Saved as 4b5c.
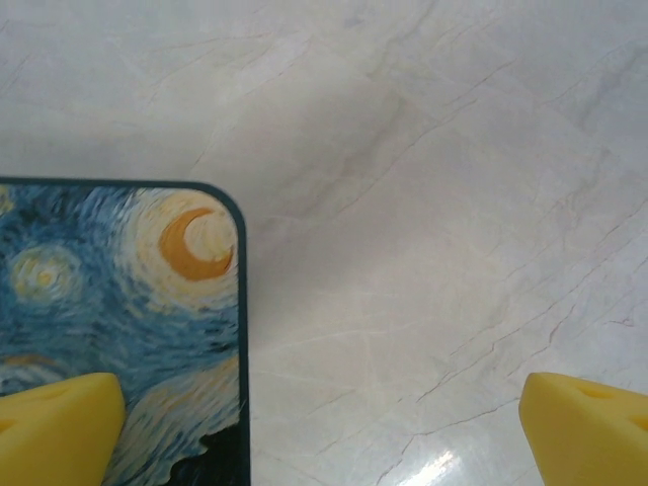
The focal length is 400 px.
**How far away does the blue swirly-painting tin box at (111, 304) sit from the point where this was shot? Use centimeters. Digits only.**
9.9

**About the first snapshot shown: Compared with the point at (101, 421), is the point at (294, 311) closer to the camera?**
Nope.

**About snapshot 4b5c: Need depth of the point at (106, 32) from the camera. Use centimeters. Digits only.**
19.0

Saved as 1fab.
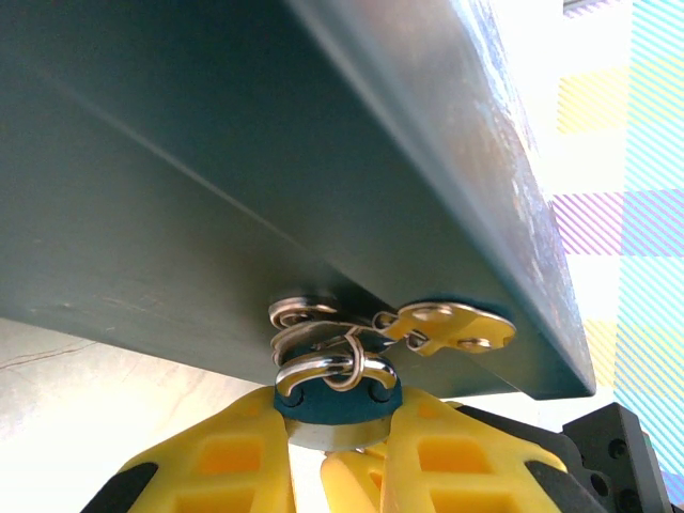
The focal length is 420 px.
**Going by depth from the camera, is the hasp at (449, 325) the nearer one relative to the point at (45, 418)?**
Yep.

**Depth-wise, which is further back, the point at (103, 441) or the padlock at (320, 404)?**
point at (103, 441)

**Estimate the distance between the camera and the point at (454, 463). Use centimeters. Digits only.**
6.4

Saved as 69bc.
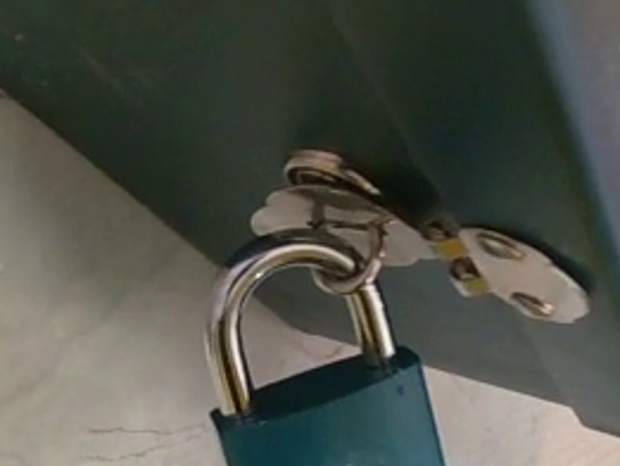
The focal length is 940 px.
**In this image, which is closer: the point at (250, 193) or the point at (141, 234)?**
point at (250, 193)

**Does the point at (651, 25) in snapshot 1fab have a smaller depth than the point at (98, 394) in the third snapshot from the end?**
Nope.

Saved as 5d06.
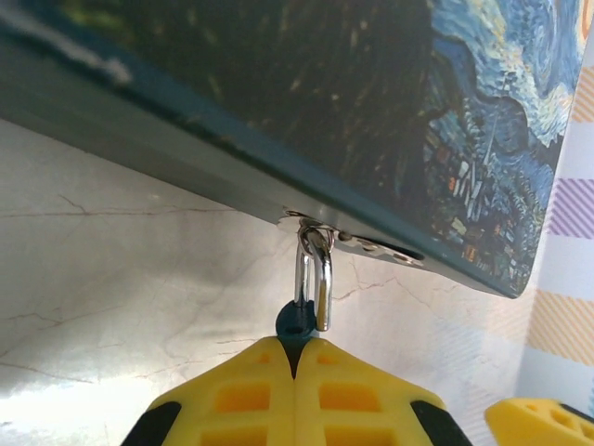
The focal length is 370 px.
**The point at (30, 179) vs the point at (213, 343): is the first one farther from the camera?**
Nope.

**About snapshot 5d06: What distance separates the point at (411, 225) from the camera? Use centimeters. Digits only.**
6.6

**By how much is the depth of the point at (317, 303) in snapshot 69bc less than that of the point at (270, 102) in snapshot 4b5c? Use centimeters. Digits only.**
4.2

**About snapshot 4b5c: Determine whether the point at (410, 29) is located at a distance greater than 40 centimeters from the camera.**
Nope.

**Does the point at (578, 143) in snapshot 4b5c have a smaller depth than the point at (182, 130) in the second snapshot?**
Nope.

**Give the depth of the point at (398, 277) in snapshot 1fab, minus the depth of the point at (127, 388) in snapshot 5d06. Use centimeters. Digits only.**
-4.7

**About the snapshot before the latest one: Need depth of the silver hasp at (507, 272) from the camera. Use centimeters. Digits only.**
9.8

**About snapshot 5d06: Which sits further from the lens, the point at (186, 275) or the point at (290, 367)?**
point at (186, 275)

